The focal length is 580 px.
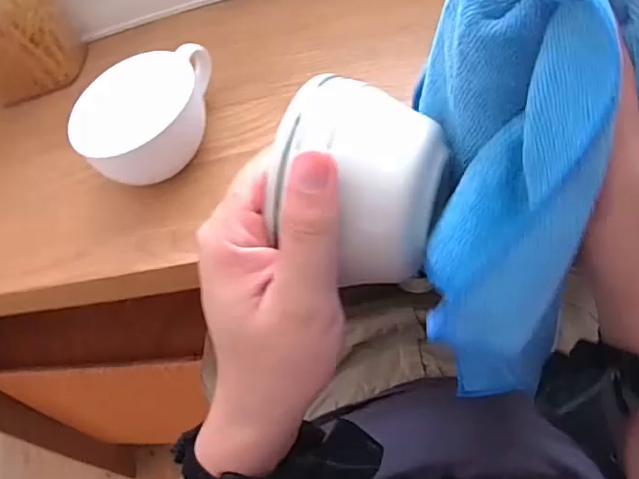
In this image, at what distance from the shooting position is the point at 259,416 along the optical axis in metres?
0.245

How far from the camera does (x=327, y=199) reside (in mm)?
220

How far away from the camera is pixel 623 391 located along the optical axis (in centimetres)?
23.5

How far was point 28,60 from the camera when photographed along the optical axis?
49.2 centimetres

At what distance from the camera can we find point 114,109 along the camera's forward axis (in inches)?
15.38

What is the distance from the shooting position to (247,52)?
1.588 feet

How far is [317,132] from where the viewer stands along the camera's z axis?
0.231 m

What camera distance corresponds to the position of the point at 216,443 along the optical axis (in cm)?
26.0
